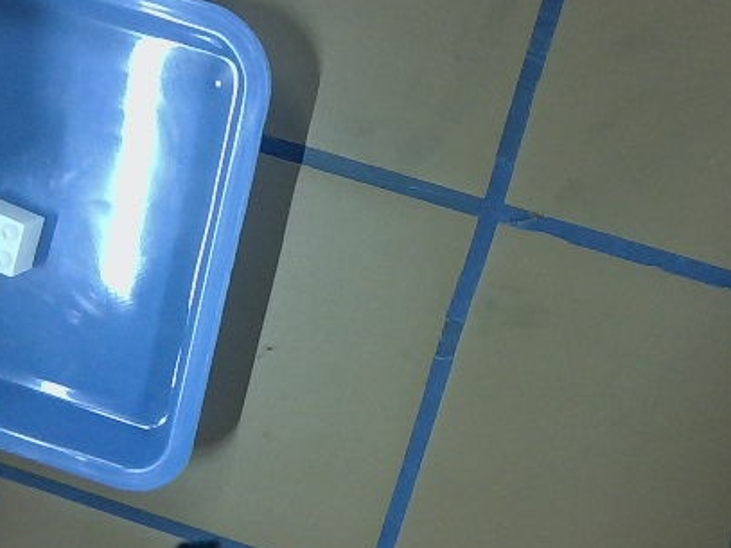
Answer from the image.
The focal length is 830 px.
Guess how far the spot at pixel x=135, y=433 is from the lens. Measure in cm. 48.4
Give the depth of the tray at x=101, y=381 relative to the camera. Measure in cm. 48.7
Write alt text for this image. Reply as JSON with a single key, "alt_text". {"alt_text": "View from above of a blue tray with a white block in it, on a tan surface with blue tape lines"}
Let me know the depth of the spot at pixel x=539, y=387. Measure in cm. 43.7
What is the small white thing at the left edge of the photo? A toy building block
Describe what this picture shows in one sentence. A shiny blue tray holding a small white block sits on a tan surface marked with crossing lines of blue tape.
